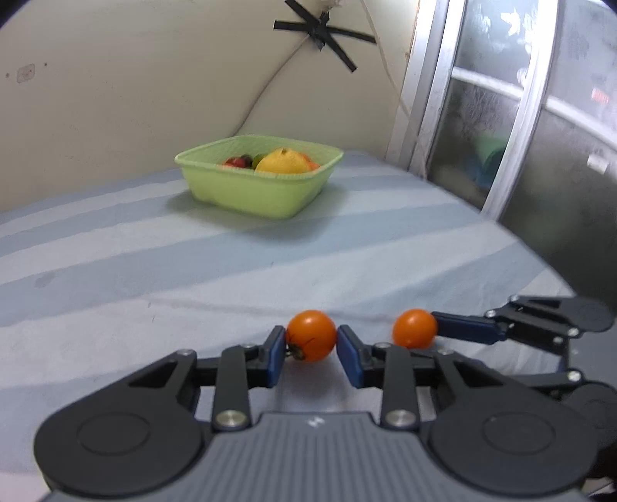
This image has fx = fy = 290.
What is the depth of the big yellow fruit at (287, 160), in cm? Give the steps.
Real size ~ 4.9 cm
Opposite edges: (261, 159), (308, 161)
Size in pixels = sqrt((308 - 261)**2 + (161 - 159)**2) = 47 px
Depth = focal length * real size / size in pixels = 290 * 4.9 / 47 = 30.2 cm
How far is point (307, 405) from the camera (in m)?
0.144
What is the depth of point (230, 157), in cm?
37.3
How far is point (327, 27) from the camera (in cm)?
37.6
